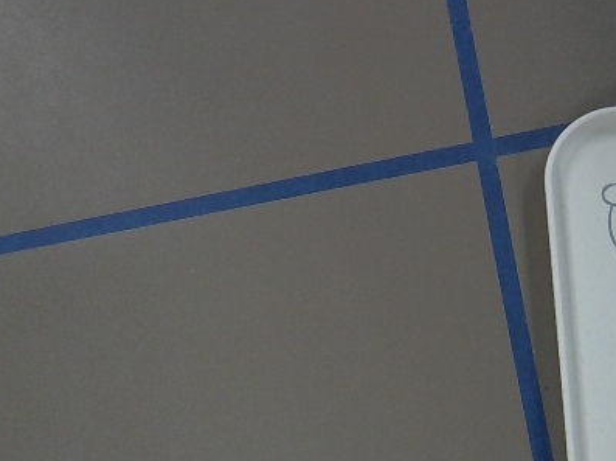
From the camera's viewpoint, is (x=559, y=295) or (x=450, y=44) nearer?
(x=559, y=295)

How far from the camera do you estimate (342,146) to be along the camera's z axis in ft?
1.251

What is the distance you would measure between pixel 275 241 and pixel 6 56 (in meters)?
0.182

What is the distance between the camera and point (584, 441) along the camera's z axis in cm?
34.5

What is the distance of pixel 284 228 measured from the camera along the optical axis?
0.383 metres

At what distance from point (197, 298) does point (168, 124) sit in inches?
3.73

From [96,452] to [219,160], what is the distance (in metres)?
0.170

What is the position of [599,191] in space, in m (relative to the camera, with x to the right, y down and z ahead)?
(0.146, -0.020, 0.354)

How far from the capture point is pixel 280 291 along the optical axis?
38.1 centimetres

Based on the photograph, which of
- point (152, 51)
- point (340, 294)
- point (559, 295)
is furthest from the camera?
point (152, 51)

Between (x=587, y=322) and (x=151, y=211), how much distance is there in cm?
23.4

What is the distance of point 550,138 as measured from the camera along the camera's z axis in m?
0.363

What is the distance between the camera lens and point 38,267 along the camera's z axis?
40.4 centimetres

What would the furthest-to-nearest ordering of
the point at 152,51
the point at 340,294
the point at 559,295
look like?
the point at 152,51, the point at 340,294, the point at 559,295

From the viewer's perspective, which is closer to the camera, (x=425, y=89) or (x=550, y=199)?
(x=550, y=199)

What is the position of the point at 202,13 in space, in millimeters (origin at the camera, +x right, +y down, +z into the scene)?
(-56, -116, 400)

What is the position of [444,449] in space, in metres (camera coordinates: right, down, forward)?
(0.070, 0.112, 0.358)

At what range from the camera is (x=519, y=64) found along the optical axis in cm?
36.9

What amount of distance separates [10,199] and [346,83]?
19.5 cm

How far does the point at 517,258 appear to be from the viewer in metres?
0.361

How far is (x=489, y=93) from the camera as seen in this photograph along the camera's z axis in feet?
1.216

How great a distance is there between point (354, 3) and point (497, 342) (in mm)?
191
